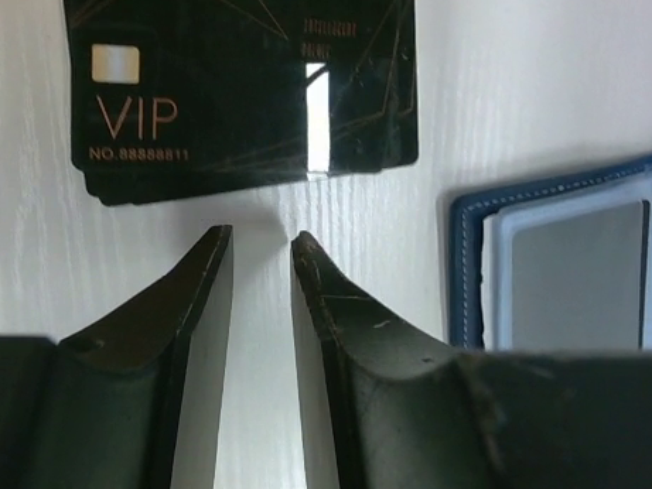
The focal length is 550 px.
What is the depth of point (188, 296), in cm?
9.6
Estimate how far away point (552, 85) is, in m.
0.172
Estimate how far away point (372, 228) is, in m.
0.164
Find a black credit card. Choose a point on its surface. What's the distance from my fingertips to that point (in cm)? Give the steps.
Where the fingertips would meet: pixel (256, 246), depth ≈ 14.9 cm
Black credit card: pixel (225, 74), depth ≈ 14.1 cm
Forward = object depth − fingertip depth = 14.1 − 14.9 = -0.8 cm
Right of the fingertips ≈ -0.8 cm
Down from the fingertips ≈ -4.5 cm
Total distance = √(forward² + right² + down²) = √((-0.8)² + (-0.8)² + (-4.5)²) = 4.6 cm
